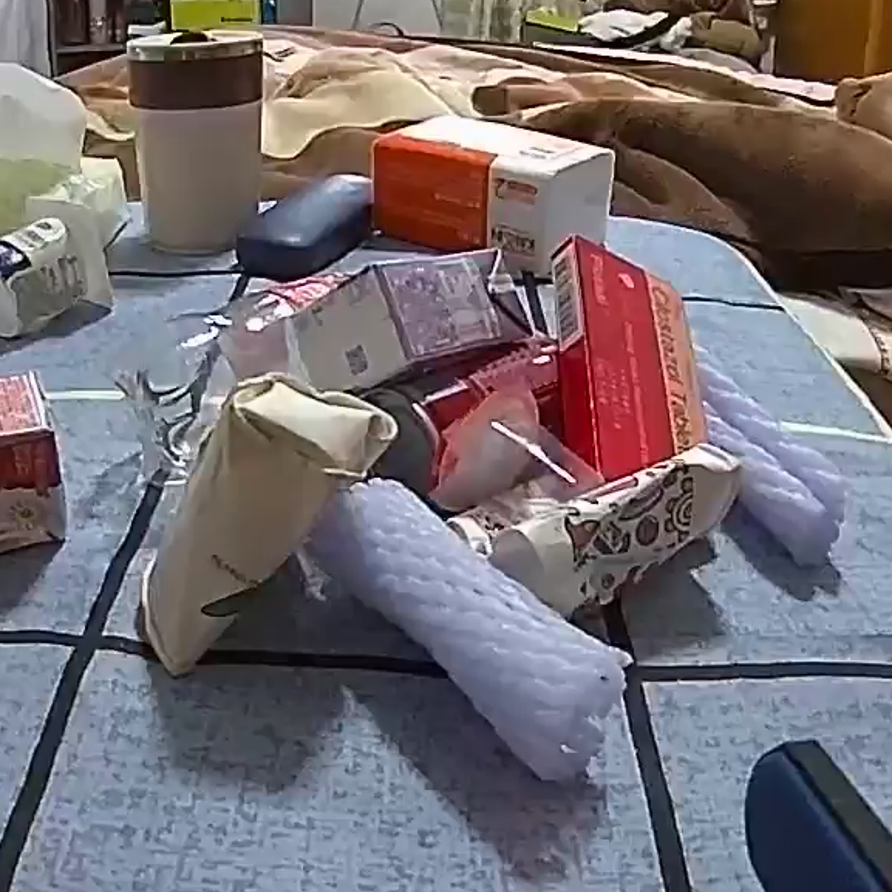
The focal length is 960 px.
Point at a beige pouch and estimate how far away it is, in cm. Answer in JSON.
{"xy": [255, 518], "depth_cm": 24.7}
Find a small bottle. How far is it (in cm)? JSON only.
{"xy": [39, 279], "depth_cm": 46.3}
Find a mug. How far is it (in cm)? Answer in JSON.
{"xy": [197, 139], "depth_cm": 54.4}
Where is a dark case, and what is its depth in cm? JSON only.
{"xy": [302, 228], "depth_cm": 55.3}
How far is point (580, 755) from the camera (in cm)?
22.7
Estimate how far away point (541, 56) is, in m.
1.770
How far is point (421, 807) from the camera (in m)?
0.229
